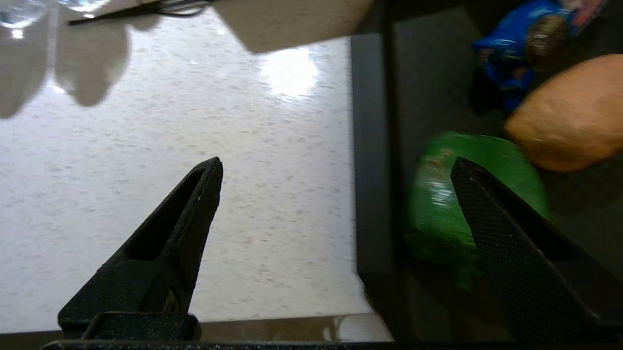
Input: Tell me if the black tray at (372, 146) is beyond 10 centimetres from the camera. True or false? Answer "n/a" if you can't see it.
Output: true
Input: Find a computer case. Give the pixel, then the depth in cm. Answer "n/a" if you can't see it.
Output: n/a
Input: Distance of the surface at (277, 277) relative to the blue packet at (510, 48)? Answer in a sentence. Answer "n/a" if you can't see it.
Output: The straight-line distance between the blue packet at (510, 48) and the surface at (277, 277) is 22.6 centimetres.
